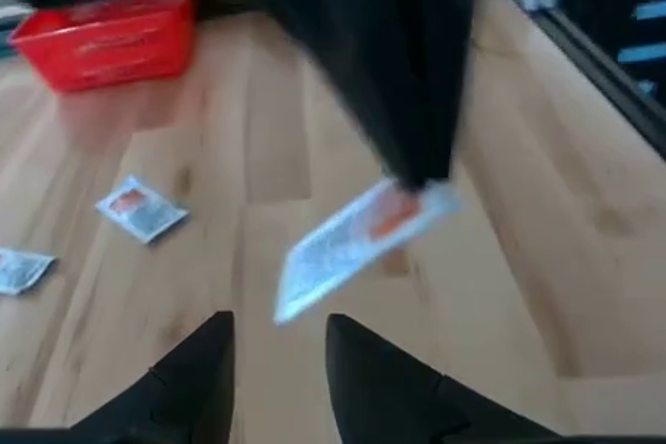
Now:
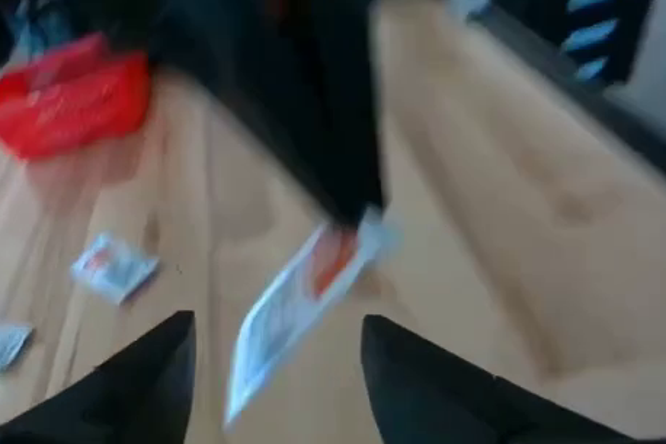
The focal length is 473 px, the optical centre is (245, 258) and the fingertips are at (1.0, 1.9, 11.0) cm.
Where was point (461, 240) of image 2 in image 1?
[494, 233]
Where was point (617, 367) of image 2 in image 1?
[631, 376]
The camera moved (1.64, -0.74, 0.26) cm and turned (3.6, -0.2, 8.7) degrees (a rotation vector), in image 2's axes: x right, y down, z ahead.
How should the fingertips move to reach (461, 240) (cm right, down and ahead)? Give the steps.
Match in image 1: (494, 233)
Lens distortion: small
With the camera's turn undone = (494, 233) rotated by (-3.6, 0.2, -8.7) degrees = (491, 225)
Disparity in x = 491 - 461 = 30 px
Pixels from centre = 491 - 245 = 246 px
Depth = (focal length * move right - pixels from centre * move ahead) / disparity = (473 * 1.64 - 246 * 0.26) / 30 = (775.72 - 63.96) / 30 = 711.76 / 30 = 23.7 cm
Right of the camera = (x - centre x) * depth / focal length = (461 - 245) * 23.7 / 473 = 10.8 cm
Down from the camera = (y - centre y) * depth / focal length = (240 - 258) * 23.7 / 473 = -0.9 cm
From the fingertips = (right, down, depth) - fingertips = (10.8, -0.9, 23.7) - (1.0, 1.9, 11.0) = (9.8, -2.8, 12.7) cm
Is that point where the fingertips would close? no
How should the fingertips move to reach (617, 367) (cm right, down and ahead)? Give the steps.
Match in image 1: (631, 376)
Lens distortion: small
With the camera's turn undone = (631, 376) rotated by (-3.6, 0.2, -8.7) degrees = (655, 347)
Disparity in x = 655 - 617 = 38 px
Pixels from centre = 655 - 245 = 410 px
Depth = (focal length * move right - pixels from centre * move ahead) / disparity = (473 * 1.64 - 410 * 0.26) / 38 = (775.72 - 106.6) / 38 = 669.12 / 38 = 17.6 cm
Right of the camera ≈ 14.1 cm
Down from the camera ≈ 4.1 cm
From the fingertips = (right, down, depth) - fingertips = (14.1, 4.1, 17.6) - (1.0, 1.9, 11.0) = (13.1, 2.2, 6.6) cm
Is that point where the fingertips would close? no
